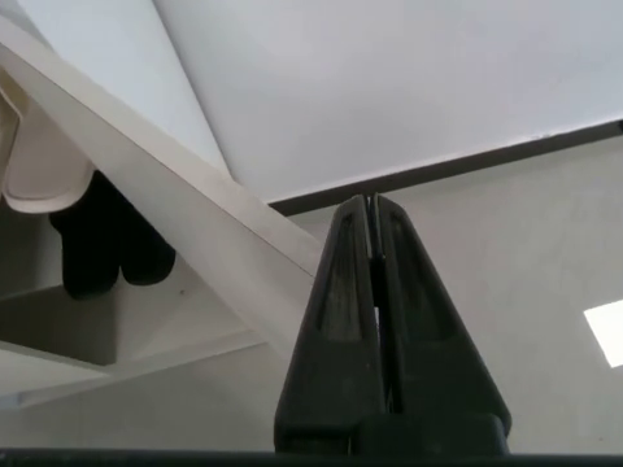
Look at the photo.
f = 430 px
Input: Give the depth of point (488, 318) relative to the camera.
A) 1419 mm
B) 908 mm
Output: B) 908 mm
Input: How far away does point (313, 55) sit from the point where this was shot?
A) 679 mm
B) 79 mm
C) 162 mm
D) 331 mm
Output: A) 679 mm
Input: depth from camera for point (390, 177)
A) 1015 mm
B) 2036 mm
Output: A) 1015 mm
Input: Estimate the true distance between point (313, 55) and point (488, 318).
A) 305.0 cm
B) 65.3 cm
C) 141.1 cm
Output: B) 65.3 cm
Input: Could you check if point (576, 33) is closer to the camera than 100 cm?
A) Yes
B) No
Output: A) Yes
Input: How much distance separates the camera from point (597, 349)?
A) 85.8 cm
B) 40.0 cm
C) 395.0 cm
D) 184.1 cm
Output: A) 85.8 cm
